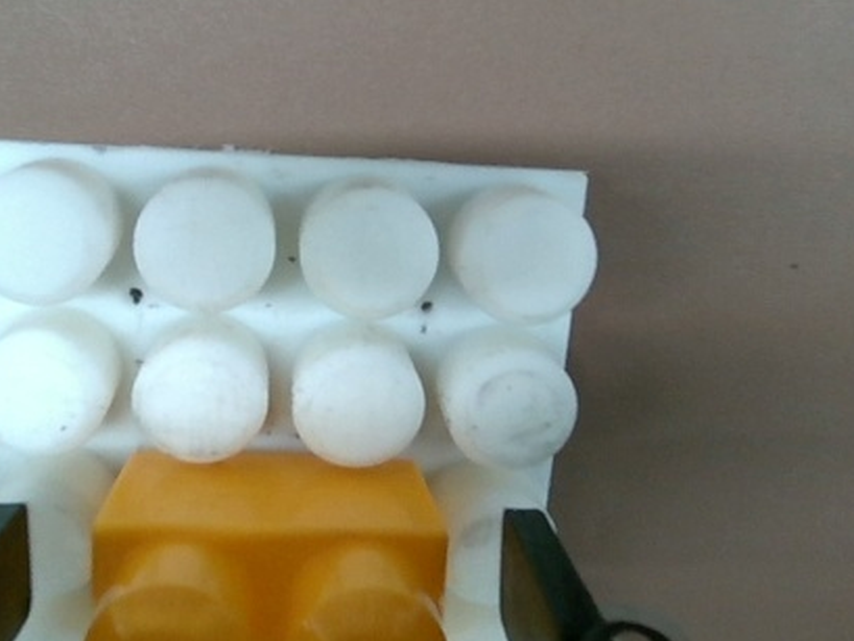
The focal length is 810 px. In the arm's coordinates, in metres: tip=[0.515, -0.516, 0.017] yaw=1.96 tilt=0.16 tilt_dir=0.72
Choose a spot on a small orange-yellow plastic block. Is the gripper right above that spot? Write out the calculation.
Small orange-yellow plastic block: pixel (251, 571)
Where the gripper would land: (268, 525)
Offset right in the picture ≈ -0.003 m
Offset up in the picture ≈ 0.007 m, after correcting for the viewing angle (in raw pixels, the point is below the landing spot)
Picture right, in the arm's axes = (cos(yaw), sin(yaw)) = (cos(1.96), sin(1.96)) = (-0.379, 0.925)
Picture up, in the arm's axes = (-sin(yaw), cos(yaw)) = (-0.925, -0.379)
Move = offset right · picture right + offset up · picture up = -0.003 · (-0.379, 0.925) + 0.007 · (-0.925, -0.379) = (-0.005, -0.005) m
Goal = tip + move = (0.515, -0.516) + (-0.005, -0.005) = (0.510, -0.521) m
Distance to move = √((-0.005)² + (-0.005)²) = 0.007 m
Lined up (within 0.02 m)? 0.007 < 0.02, so yes
